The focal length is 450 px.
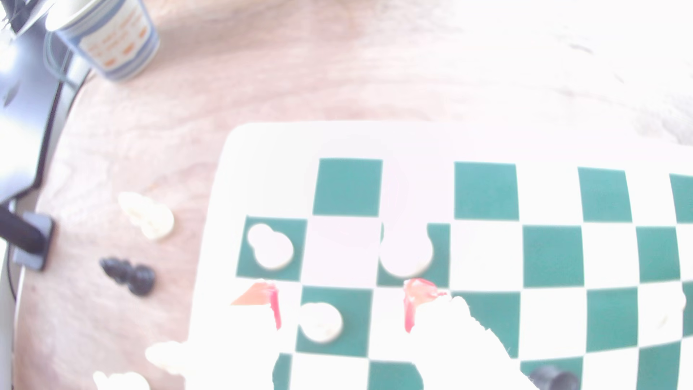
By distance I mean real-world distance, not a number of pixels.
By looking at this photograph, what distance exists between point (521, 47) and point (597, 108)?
0.069 m

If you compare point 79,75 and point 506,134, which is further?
point 79,75

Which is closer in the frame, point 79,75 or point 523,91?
point 523,91

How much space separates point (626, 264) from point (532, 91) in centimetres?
12.4

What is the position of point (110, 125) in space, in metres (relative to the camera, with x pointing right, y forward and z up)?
(-0.196, 0.287, 0.061)

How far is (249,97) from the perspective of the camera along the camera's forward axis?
0.914 ft

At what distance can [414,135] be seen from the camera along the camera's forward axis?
0.254 m

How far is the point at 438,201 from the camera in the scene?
237 mm

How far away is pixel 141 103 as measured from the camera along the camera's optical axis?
0.291m

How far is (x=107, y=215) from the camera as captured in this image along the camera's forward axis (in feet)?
0.842

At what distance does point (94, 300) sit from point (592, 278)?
30.2 cm

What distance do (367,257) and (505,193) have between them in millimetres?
83

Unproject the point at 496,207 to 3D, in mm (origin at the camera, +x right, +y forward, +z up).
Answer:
(71, 232, -2)

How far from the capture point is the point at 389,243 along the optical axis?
0.220 meters

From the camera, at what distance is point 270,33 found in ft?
0.985

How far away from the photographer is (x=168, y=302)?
0.752ft

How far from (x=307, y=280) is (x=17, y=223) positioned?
0.734 feet

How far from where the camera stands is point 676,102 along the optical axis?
0.806 ft

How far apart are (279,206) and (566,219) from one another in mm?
160

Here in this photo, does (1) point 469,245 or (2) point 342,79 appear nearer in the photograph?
(1) point 469,245

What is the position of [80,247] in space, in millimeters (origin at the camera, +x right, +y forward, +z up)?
(-198, 250, -30)
